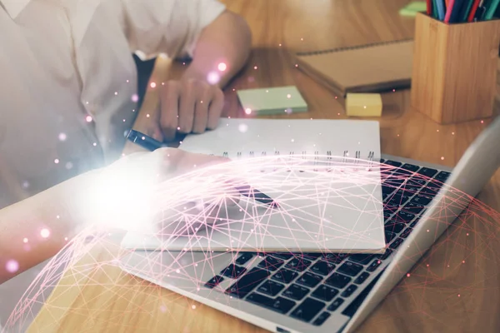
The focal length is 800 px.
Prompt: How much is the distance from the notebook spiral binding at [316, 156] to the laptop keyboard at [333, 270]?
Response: 165 mm

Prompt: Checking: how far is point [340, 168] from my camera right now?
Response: 649 mm

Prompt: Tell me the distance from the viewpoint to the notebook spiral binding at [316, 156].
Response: 676 mm

